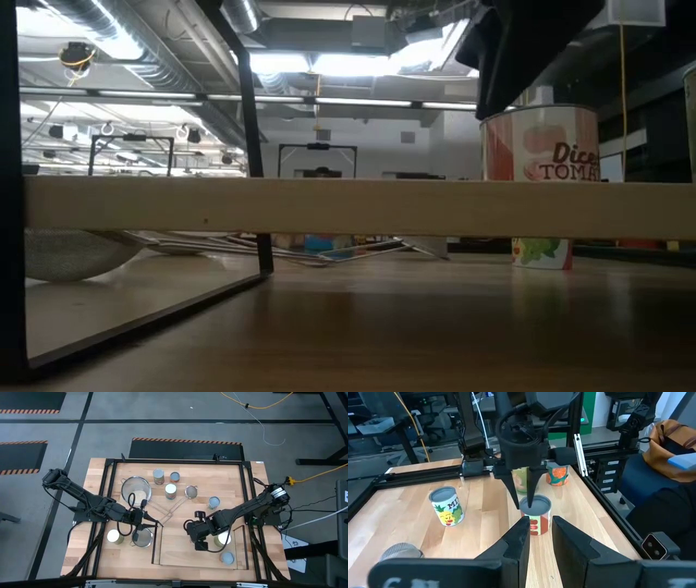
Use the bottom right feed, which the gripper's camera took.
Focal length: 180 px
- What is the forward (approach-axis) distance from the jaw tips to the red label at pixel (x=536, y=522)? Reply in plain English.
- To be level with the red label at pixel (x=536, y=522), the gripper must still advance 199mm.
